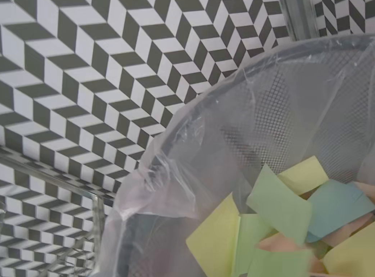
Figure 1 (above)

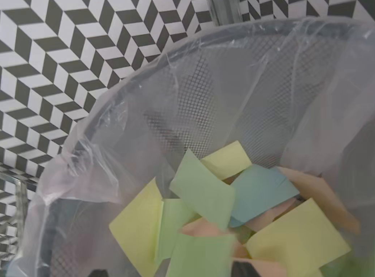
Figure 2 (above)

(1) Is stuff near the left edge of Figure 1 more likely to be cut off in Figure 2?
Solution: yes
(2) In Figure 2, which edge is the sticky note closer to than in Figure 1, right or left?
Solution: left
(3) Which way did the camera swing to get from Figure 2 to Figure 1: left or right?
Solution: left
